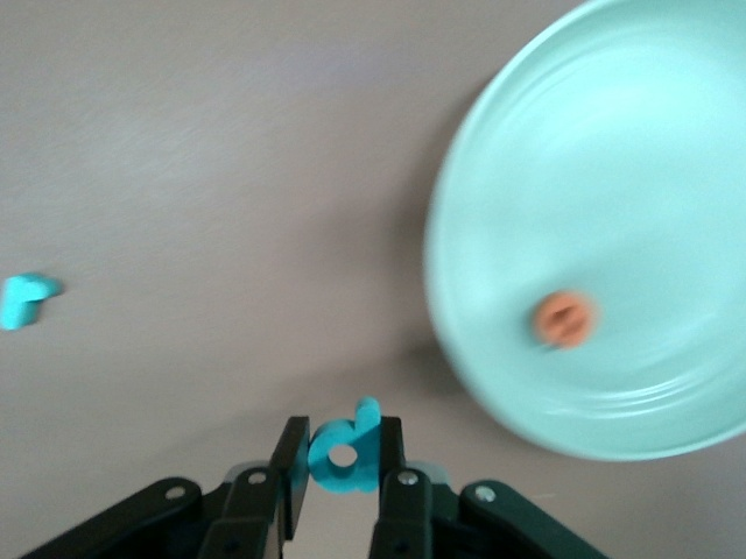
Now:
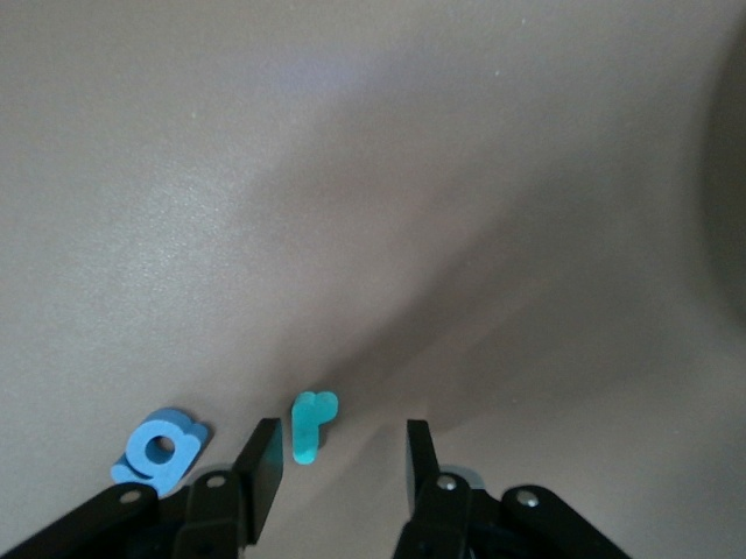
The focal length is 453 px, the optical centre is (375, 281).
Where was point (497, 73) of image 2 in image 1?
[254, 73]
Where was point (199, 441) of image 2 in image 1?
out of view
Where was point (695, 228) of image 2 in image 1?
[383, 253]
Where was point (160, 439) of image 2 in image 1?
out of view
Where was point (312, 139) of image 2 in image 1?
[90, 70]
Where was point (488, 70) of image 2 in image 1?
[248, 68]
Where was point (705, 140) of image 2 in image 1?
[407, 186]
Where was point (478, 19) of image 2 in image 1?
[249, 25]
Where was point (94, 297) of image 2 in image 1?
out of view
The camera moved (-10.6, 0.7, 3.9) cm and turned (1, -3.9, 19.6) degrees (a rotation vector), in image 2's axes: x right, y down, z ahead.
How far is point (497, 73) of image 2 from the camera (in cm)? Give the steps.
Same point in image 1: (254, 73)
Lens distortion: small
Without the rotation = (254, 73) rotated by (-1, 3.9, -19.6) degrees = (227, 132)
Disparity in x = 227 − 497 = -270 px
Pixels from centre = 227 − 375 = -148 px
Depth = (focal length × move right − pixels from centre × move ahead) ÷ disparity = (453 × (-10.6) − (-148) × 3.9) ÷ (-270) = (-4801.8 − (-577.2)) ÷ (-270) = -4224.6 ÷ (-270) = 15.6 cm
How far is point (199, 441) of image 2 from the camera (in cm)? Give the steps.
Same point in image 1: out of view, so can't triangulate
Depth by eye ≈ 16.5 cm
